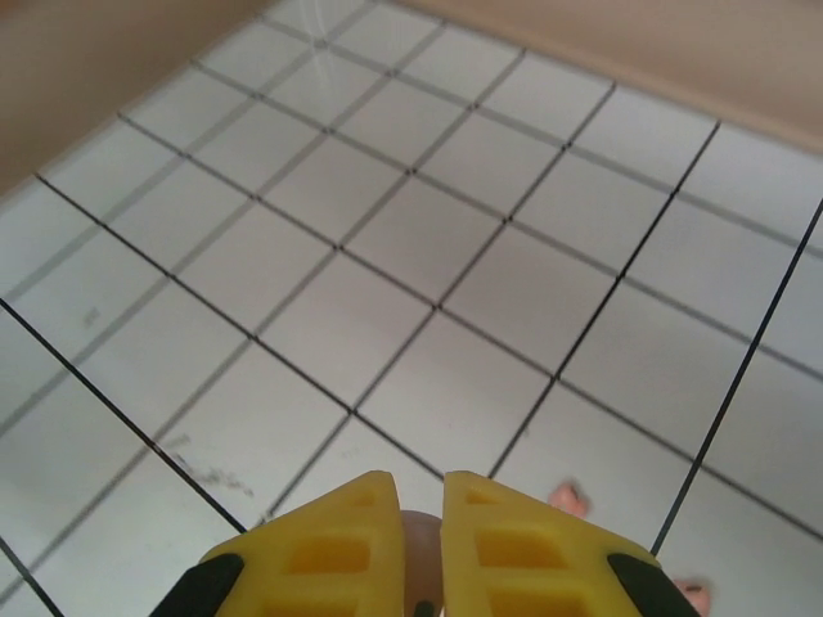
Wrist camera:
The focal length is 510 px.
### What depth would a depth sensor at the camera report for the tile at pixel column 527, row 295, in meters?
0.383 m.

### For a two-finger grasp, how wide is the tile at pixel column 527, row 295, in meters?
0.093 m.

